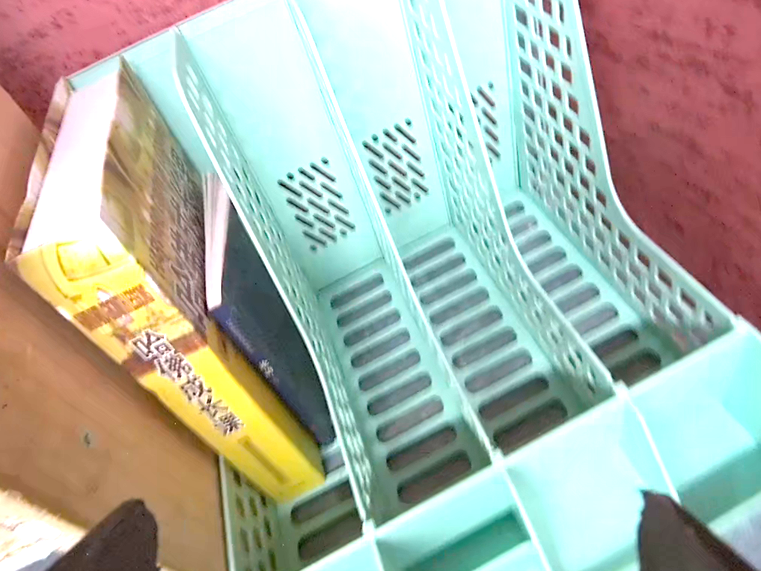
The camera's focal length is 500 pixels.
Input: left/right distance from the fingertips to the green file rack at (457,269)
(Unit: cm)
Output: right by 6.3
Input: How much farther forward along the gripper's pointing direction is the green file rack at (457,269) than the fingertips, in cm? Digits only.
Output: 36.4
